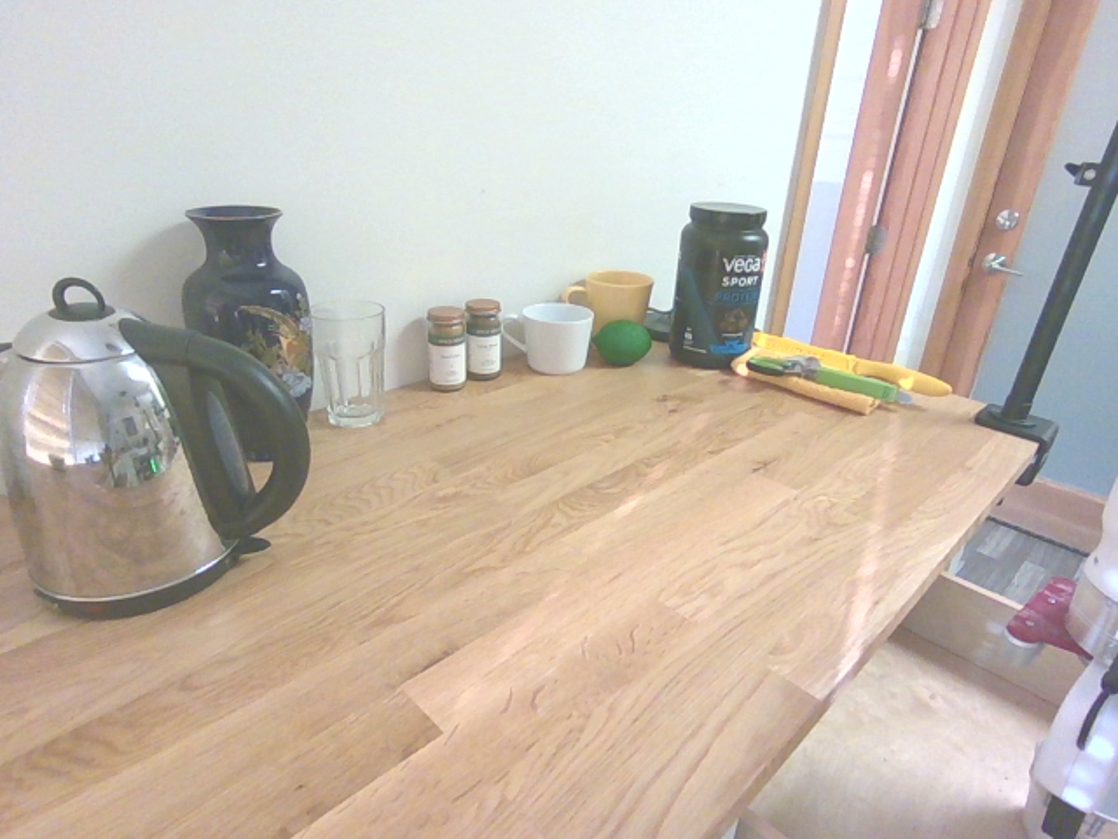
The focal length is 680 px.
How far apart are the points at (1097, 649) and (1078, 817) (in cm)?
15.2
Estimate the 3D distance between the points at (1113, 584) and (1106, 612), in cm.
2.0
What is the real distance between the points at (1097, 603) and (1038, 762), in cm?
11.2
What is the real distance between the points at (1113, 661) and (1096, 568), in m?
0.060
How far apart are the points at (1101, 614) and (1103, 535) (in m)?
0.052
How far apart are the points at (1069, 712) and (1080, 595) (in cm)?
8.4
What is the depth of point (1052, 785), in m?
0.444
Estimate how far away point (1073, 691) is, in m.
0.443
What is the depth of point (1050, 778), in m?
0.444
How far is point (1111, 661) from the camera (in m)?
0.451
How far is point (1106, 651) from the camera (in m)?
0.454
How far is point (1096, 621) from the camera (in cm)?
45.9
